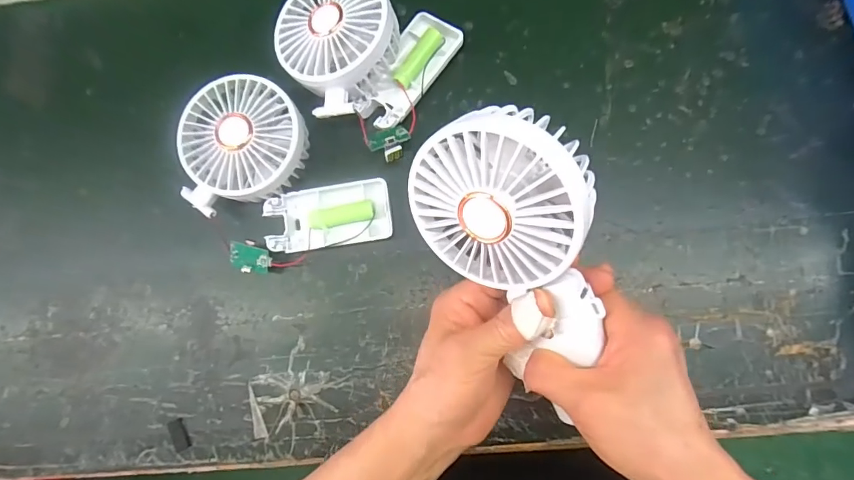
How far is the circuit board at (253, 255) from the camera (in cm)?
33.1
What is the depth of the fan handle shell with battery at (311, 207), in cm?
34.0
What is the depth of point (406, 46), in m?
0.338
